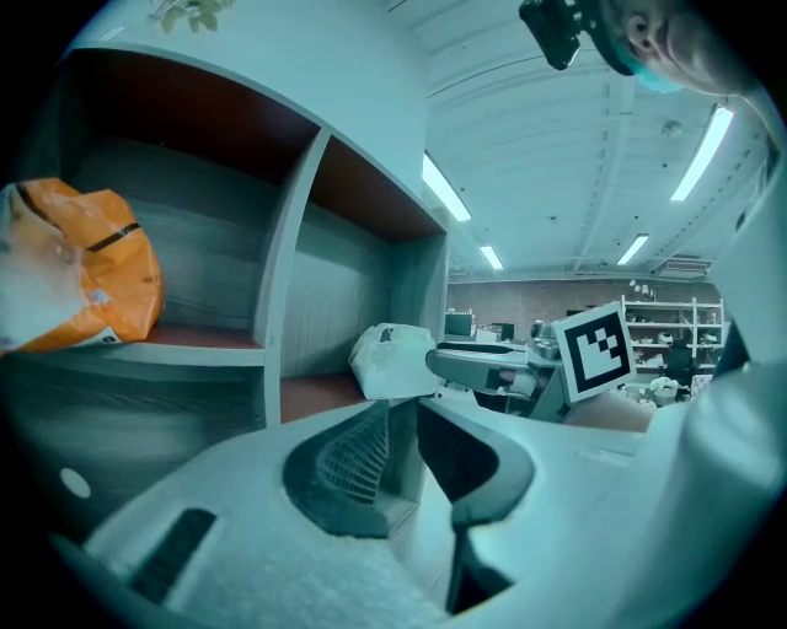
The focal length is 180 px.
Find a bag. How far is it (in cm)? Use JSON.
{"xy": [389, 354], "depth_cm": 21.7}
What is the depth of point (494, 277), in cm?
419.3
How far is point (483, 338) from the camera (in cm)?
228.0
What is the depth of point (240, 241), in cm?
18.4
